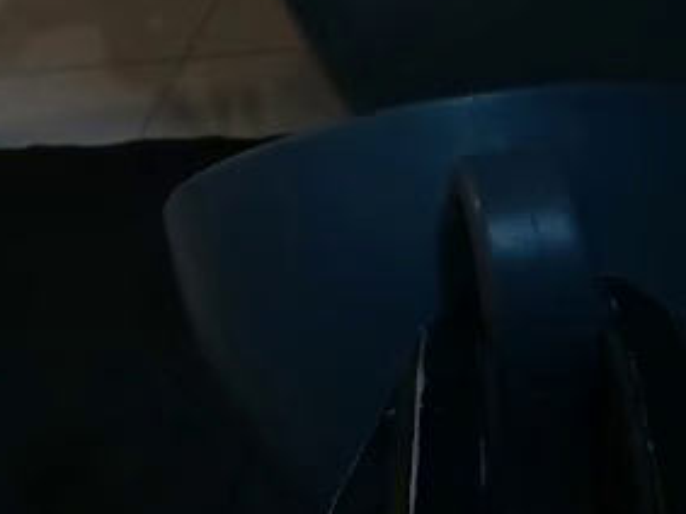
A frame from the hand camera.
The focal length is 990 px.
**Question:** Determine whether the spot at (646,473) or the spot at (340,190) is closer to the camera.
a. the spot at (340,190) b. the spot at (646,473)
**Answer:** b

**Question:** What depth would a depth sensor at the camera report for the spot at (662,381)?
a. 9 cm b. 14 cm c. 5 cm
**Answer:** a

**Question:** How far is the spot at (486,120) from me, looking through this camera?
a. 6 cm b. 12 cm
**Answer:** b

